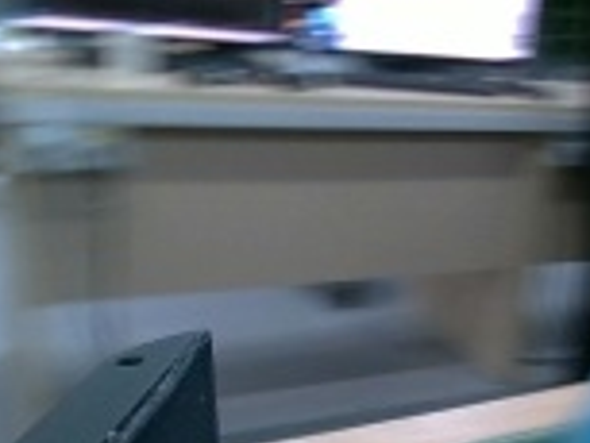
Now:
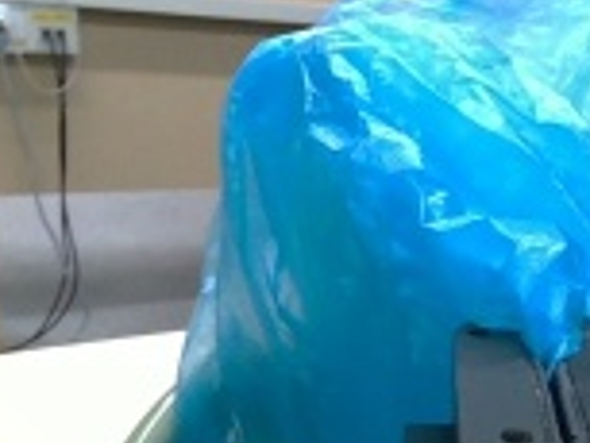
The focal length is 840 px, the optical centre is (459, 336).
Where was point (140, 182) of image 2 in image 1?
[178, 283]
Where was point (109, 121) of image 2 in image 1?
[147, 226]
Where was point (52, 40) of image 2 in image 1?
[93, 157]
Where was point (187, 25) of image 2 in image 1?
[219, 131]
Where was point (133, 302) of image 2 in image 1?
hidden
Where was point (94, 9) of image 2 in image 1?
[131, 123]
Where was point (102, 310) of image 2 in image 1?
hidden
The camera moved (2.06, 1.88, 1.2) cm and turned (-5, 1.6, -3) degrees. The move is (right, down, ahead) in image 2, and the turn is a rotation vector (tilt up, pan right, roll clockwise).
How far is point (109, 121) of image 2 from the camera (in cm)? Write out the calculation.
In image 1: (147, 226)
Lens distortion: small
Corrected for the turn = (147, 226) rotated by (5, -1.6, 3) degrees = (123, 131)
Disparity in x = 123 − 109 = 14 px
Pixels from centre = 123 − 459 = -336 px
Depth = (focal length × move right − pixels from centre × move ahead) ÷ disparity = (840 × 2.06 − (-336) × 1.2) ÷ 14 = (1730.4 − (-403.2)) ÷ 14 = 2133.6 ÷ 14 = 152.4 cm
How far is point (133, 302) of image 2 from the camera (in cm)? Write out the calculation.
In image 1: hidden, so can't triangulate
Depth by eye ≈ 187.7 cm
